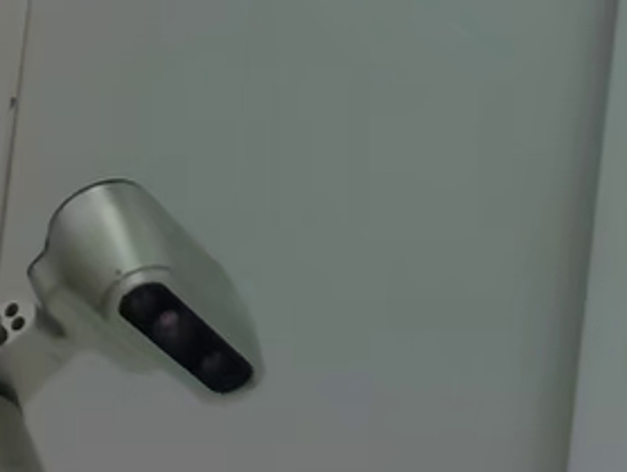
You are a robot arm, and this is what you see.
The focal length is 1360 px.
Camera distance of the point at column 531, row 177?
87.5 cm
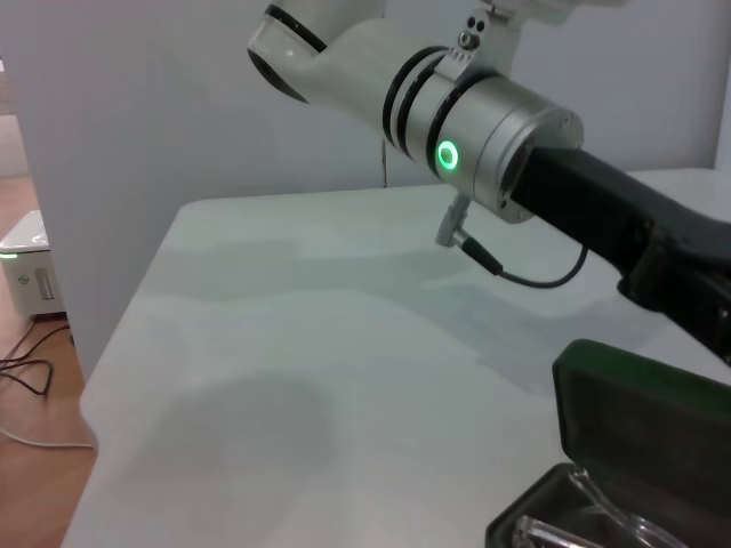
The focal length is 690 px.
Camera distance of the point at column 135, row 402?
39.7 cm
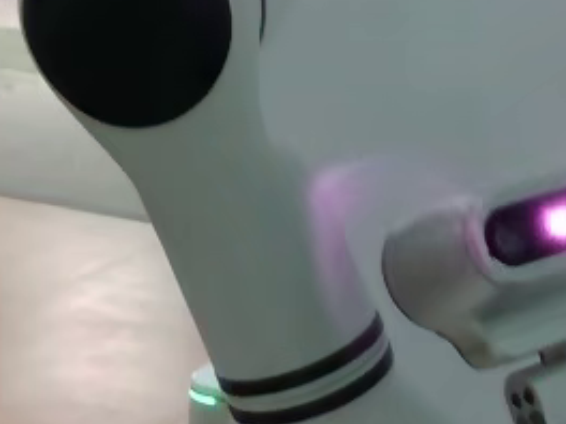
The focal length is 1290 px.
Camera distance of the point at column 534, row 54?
66.4 cm
